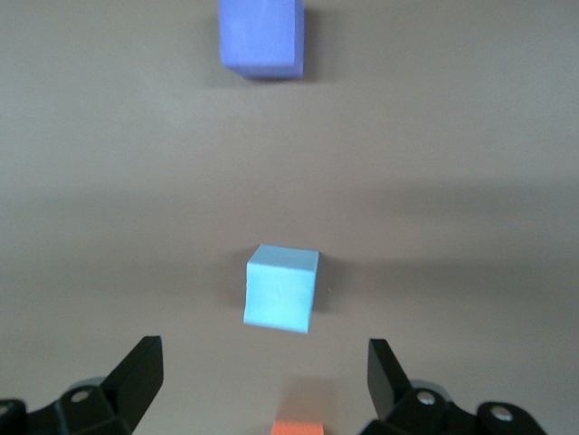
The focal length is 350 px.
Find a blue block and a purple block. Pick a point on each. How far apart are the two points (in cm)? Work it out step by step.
Blue block: at (281, 287), depth ≈ 31.5 cm
Purple block: at (262, 38), depth ≈ 26.9 cm
Difference across the image ≈ 20.2 cm
Depth difference = 31.5 - 26.9 = 4.6 cm
Distance = sqrt(difference across the image^2 + depth difference^2) = sqrt(20.2^2 + 4.6^2) = 20.7 cm
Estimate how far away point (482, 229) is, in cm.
34.2
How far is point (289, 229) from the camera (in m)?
0.366
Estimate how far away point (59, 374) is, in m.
0.447
